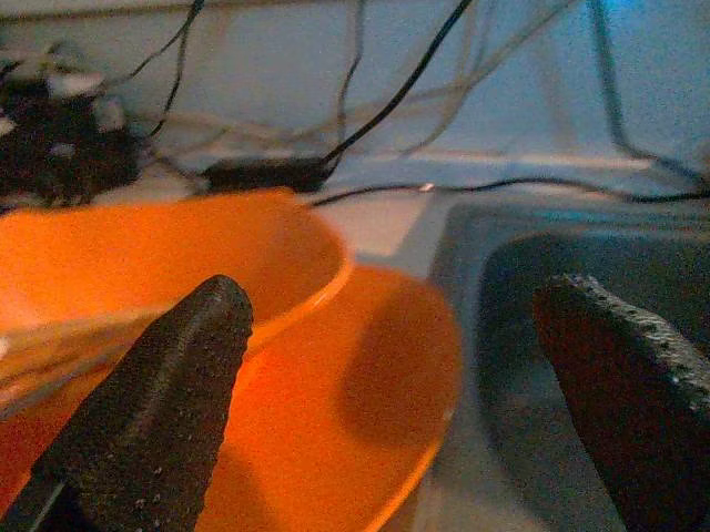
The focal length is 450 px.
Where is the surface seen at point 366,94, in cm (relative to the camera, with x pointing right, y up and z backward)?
(0.9, 18.0, -47.6)

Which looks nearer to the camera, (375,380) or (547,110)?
(375,380)

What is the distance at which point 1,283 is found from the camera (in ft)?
0.735

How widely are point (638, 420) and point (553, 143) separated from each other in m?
0.442

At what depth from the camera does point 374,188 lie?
19.03 inches

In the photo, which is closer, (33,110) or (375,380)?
(375,380)

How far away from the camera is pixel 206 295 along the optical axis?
3.45 inches

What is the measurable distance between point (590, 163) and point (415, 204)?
0.180 m

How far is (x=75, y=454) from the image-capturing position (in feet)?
0.179

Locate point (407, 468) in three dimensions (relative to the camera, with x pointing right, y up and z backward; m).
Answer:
(0.016, -0.067, -0.146)

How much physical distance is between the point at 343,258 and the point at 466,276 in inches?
6.27

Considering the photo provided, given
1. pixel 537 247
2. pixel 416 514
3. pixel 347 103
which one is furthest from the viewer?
pixel 347 103

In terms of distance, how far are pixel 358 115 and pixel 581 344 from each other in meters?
0.444

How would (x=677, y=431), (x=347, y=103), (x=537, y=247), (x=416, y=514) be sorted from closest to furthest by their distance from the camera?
(x=677, y=431) → (x=416, y=514) → (x=537, y=247) → (x=347, y=103)

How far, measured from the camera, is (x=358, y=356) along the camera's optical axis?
218mm

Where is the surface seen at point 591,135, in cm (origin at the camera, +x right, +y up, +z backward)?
(23.0, 12.7, -44.0)

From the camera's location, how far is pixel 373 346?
224mm

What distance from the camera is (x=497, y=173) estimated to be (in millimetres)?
477

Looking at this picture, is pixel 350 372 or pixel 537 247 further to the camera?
pixel 537 247

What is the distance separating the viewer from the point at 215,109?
53.8cm

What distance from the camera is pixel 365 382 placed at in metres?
0.199

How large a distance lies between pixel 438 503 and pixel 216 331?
11.3 cm

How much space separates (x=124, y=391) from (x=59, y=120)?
552mm
